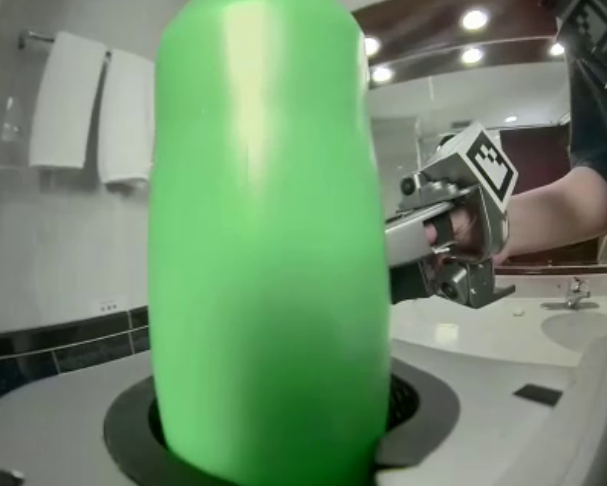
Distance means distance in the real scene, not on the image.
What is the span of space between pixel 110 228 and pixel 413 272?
0.715 meters

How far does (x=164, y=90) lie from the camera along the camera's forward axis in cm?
5.2

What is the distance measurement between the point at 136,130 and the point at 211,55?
2.075 ft

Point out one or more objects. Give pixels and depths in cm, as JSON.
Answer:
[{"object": "bottle", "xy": [266, 286], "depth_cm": 4.8}]

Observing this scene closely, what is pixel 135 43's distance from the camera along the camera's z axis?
0.457 meters

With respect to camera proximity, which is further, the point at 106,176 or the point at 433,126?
the point at 433,126

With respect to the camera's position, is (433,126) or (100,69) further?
(433,126)

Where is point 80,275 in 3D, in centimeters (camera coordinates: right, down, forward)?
(-58.7, 11.0, 45.3)

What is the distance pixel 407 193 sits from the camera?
0.210 metres

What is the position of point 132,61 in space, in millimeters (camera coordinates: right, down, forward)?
(-476, -499, 415)

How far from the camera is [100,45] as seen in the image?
32.8 cm

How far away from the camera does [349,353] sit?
54 mm

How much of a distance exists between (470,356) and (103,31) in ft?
4.712

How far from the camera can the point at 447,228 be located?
155mm

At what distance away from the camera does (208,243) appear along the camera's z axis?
4.8 cm

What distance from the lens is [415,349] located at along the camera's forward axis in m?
0.623

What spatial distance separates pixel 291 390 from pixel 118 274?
726mm

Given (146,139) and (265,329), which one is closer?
(265,329)
